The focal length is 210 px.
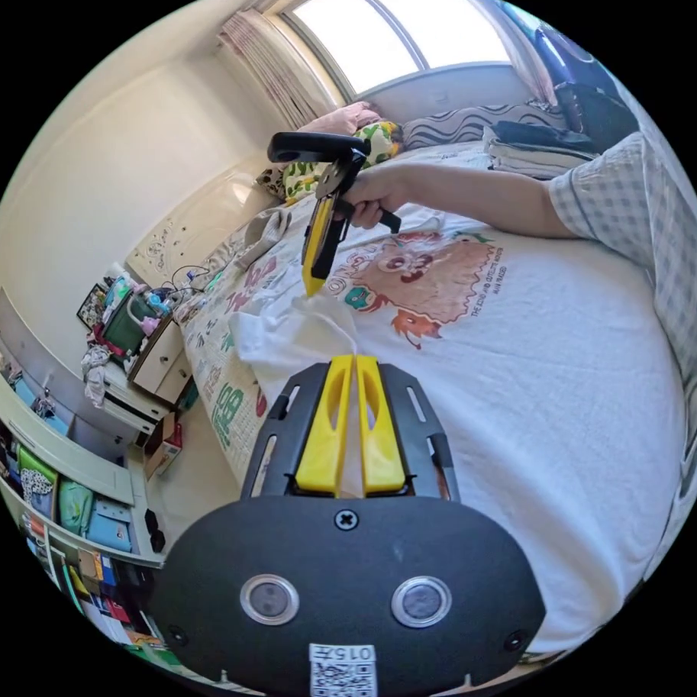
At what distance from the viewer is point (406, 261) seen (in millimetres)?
309

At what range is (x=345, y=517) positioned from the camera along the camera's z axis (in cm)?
4.7

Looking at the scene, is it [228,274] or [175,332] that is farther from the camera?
[175,332]

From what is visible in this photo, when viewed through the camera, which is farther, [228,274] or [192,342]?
[228,274]

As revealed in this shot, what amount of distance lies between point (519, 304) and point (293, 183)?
6.147ft

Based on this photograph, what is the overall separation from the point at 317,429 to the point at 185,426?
188.8cm

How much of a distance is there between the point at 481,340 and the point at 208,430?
152.6 centimetres

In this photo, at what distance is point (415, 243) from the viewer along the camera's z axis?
32.7cm

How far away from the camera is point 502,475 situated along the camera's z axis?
0.11 m

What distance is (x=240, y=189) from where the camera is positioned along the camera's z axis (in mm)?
1678

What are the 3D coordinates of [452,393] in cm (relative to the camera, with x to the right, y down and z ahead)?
(9.2, 4.0, 17.4)

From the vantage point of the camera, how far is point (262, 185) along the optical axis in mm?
1731

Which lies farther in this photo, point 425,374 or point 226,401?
point 226,401

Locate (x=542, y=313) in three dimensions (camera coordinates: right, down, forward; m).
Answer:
(0.201, -0.037, 0.165)

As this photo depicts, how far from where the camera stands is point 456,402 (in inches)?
6.55

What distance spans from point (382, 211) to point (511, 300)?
20.2cm

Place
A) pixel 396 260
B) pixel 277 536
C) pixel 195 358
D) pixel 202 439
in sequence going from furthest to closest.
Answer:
1. pixel 202 439
2. pixel 195 358
3. pixel 396 260
4. pixel 277 536

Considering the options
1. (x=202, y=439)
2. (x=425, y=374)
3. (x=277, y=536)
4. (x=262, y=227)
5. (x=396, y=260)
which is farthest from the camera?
(x=202, y=439)

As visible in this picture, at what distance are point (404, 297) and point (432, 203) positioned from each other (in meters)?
0.15

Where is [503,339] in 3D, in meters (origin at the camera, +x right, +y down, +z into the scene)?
(0.152, -0.009, 0.177)

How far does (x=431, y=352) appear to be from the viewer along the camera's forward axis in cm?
20.8

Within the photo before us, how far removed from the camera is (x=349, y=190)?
0.714 feet

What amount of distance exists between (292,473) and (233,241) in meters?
1.65
